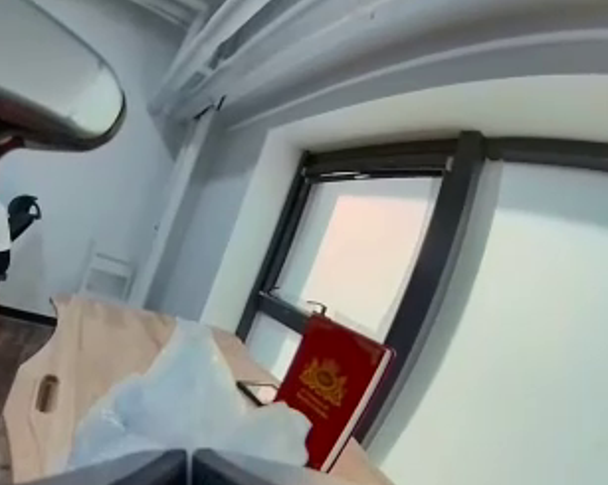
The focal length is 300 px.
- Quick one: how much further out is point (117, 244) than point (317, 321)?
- 1556 mm
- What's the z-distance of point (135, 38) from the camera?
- 2057 mm
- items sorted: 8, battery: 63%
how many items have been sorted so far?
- 8 items have been sorted so far.
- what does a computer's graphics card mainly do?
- it renders images for the display
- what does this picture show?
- a dark red book with a gold crest stands next to a crumpled pale plastic bag on a light wooden surface by a window.
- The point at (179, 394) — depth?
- 105 mm
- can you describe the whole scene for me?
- it's a tilted view of a room with pale walls, pipes or beams up near the ceiling and a dark-framed window. a light wooden surface in front holds a crumpled whitish bag and a dark red book with a gold crest. dark gripper tips show at the bottom edge, and a rounded shiny object pokes in at the top left.
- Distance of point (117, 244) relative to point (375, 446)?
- 2281 mm
